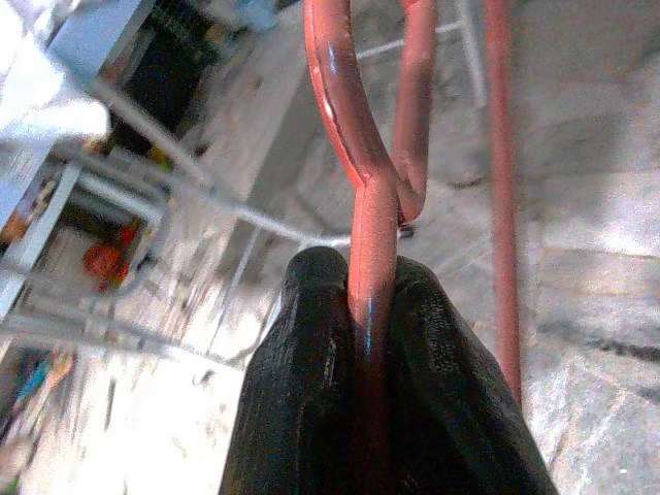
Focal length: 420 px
depth reading for the point at [587, 37]	33.5 in
line length the point at [587, 37] to the point at [493, 338]	25.6 in
foreground pick, the point at [64, 121] vs the point at [164, 348]	the point at [64, 121]
